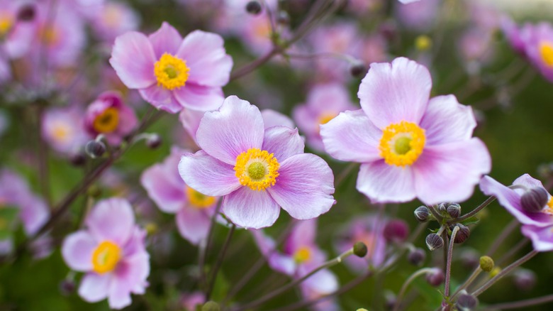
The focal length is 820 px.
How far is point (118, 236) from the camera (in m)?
0.392
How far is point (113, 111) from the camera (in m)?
0.380
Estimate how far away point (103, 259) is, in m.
0.392
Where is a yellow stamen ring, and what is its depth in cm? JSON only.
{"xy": [402, 143], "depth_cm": 31.5}
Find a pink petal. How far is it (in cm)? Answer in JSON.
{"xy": [450, 171], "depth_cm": 30.0}
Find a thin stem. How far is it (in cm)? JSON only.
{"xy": [219, 263], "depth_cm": 34.9}
